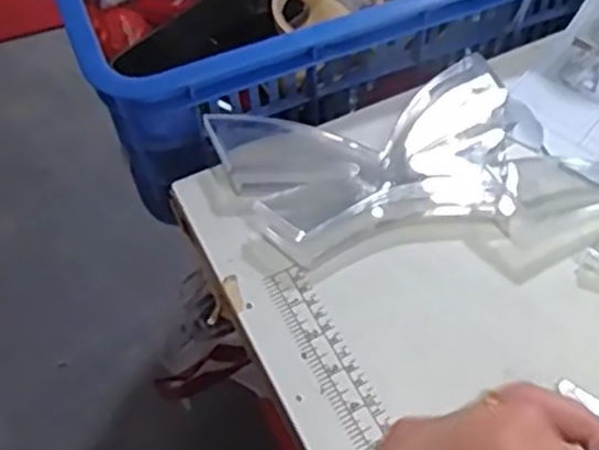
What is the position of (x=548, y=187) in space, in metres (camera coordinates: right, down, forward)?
(0.172, -0.026, 0.515)

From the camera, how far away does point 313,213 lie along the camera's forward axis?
1.682 ft

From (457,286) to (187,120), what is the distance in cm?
22.9

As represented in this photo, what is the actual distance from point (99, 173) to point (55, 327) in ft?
0.856

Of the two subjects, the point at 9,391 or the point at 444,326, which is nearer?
the point at 444,326

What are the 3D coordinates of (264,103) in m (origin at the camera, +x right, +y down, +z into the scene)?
(-0.026, -0.094, 0.595)

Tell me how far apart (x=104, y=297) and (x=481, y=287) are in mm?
882

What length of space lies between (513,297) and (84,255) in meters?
0.943

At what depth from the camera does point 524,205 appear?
0.511 meters

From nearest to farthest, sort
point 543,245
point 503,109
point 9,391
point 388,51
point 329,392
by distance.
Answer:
point 329,392
point 543,245
point 503,109
point 388,51
point 9,391

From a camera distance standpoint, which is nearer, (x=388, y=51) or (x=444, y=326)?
(x=444, y=326)

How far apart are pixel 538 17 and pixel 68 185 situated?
935 mm

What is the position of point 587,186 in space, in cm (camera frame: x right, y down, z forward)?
(20.0, -2.7, 51.7)

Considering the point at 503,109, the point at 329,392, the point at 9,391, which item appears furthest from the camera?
the point at 9,391

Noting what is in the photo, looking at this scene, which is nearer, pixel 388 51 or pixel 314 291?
pixel 314 291

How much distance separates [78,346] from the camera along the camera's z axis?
4.105ft

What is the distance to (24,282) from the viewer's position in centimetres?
131.2

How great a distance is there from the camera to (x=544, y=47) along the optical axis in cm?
61.2

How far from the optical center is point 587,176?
1.715 ft

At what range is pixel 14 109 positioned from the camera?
1.495m

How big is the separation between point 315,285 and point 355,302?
2.7 cm

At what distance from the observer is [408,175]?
1.704ft

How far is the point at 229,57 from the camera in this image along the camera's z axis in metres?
0.539
